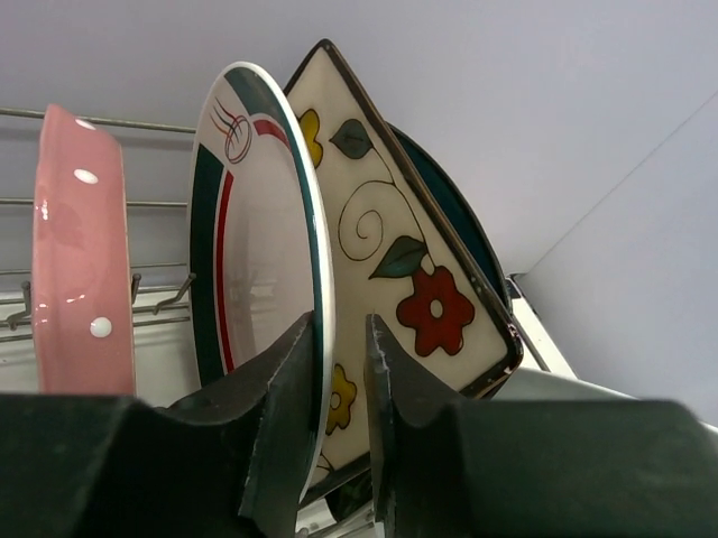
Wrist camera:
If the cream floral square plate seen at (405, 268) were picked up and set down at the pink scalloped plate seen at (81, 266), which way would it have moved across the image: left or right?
left

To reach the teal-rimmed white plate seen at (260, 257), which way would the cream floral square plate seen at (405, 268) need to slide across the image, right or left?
left

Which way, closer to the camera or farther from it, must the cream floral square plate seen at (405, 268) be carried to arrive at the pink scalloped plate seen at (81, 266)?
closer

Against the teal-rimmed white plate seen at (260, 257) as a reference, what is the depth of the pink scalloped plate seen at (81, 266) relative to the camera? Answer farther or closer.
closer

